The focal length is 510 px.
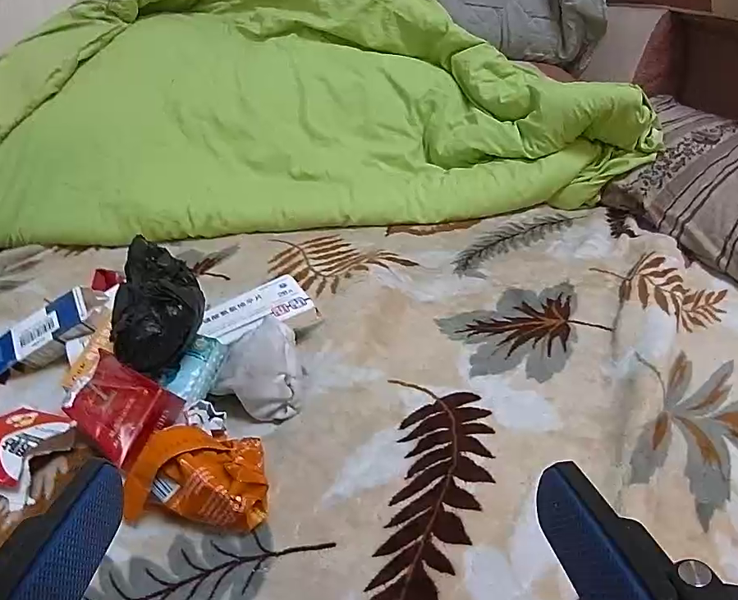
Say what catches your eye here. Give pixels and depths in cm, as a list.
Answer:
- orange wrapper [200, 478]: 20.7 cm
- black bag [159, 318]: 28.1 cm

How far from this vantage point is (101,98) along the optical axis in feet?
2.045

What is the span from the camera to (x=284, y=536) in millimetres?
229

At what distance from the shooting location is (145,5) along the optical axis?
688mm

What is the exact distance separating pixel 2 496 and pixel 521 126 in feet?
2.324

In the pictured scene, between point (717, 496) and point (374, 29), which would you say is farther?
point (374, 29)

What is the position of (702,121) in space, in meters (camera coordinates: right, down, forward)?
(0.553, -0.296, 0.659)

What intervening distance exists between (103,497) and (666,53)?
1.044m

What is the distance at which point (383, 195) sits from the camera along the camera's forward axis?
61.3 centimetres

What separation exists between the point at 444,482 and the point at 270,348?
0.129m

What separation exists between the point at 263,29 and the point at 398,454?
758 millimetres

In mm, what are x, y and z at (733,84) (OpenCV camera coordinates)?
(647, -380, 653)

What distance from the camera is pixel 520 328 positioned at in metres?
0.405

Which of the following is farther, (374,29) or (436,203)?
(374,29)

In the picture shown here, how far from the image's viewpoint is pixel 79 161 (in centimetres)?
59.2

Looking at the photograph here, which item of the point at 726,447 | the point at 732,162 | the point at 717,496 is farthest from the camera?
the point at 732,162

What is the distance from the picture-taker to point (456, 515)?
238 millimetres

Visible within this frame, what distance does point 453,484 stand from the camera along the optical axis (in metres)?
0.257
